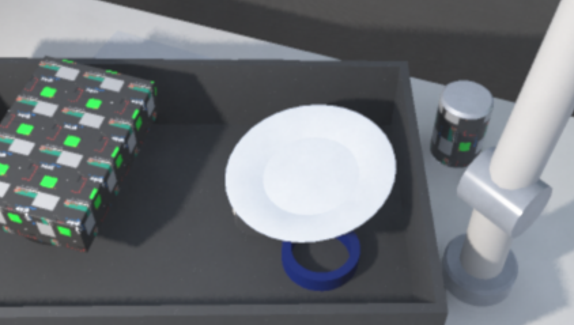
The camera sees the spot at pixel (231, 211) at a depth of 105 cm.
The plate at (310, 173) lies at roughly 98 cm from the camera.
A straight line from the plate at (310, 173) to the can at (460, 124) would be 22 cm long.
Along the camera's viewing axis, the spot at pixel (229, 49) is 128 cm out.
The camera's distance to the can at (460, 124) comes out to 104 cm.
The estimated distance from the spot at pixel (348, 261) to the box at (60, 154) is 37 cm.
The z-distance from the camera to the box at (60, 154) is 93 cm.
